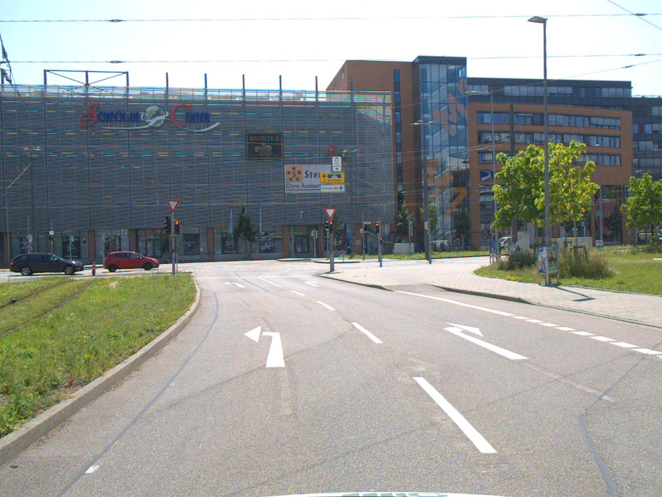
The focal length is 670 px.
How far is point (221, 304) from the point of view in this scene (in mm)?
19443

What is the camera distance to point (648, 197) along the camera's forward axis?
5332 cm

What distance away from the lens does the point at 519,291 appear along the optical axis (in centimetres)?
2090

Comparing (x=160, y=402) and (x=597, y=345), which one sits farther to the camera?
(x=597, y=345)

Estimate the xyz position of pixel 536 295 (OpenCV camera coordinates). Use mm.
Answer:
(5829, 1284, 18793)

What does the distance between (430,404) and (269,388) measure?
1936mm

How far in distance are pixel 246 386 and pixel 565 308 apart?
10.9m

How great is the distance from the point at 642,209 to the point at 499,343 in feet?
164

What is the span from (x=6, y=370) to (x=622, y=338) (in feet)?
29.9

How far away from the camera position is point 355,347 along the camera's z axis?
34.2 feet

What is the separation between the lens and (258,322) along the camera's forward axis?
1444 centimetres

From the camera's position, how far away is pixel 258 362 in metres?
9.26

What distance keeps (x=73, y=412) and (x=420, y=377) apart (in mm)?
3799

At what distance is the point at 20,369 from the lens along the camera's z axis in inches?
311

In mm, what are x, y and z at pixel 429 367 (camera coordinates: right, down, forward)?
(1280, 1465, 8610)

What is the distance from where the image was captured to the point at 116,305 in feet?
60.8

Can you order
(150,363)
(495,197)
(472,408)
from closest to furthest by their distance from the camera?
(472,408) → (150,363) → (495,197)

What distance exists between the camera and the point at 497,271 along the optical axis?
29.2 meters

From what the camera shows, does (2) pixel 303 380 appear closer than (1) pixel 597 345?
Yes

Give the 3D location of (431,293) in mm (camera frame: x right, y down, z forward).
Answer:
(3560, 1496, 23456)

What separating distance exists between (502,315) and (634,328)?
3.30 meters

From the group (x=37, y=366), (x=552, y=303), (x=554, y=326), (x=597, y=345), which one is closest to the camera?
(x=37, y=366)

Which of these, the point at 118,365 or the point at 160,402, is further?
the point at 118,365
